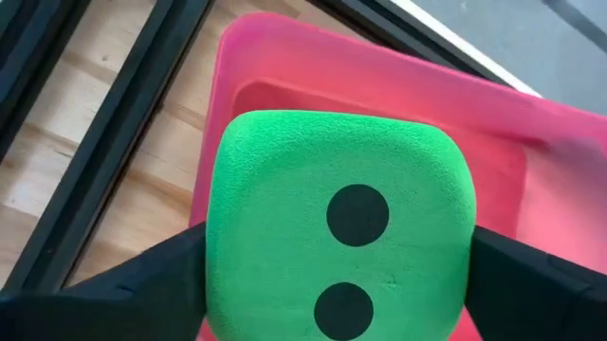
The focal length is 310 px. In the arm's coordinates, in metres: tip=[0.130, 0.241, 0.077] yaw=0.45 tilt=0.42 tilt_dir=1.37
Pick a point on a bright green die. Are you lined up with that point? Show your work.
Bright green die: at (341, 237)
Where the gripper would land: (334, 226)
Gap right in the picture ≈ -0.007 m (measured parallel to the ground, though from here the point appears right of the landing spot)
Gap up in the picture ≈ 0.002 m
Picture right, in the arm's axes = (cos(yaw), sin(yaw)) = (cos(0.45), sin(0.45)) = (0.900, 0.435)
Picture up, in the arm's axes = (-sin(yaw), cos(yaw)) = (-0.435, 0.900)
Move = gap right × picture right + gap up × picture up = -0.007 × (0.900, 0.435) + 0.002 × (-0.435, 0.900) = (-0.007, -0.001) m
Target = tip + move = (0.130, 0.241) + (-0.007, -0.001) = (0.123, 0.240) m
Distance to move = √((-0.007)² + (-0.001)²) = 0.007 m
Lined up (within 0.02 m)? 0.007 < 0.02, so yes
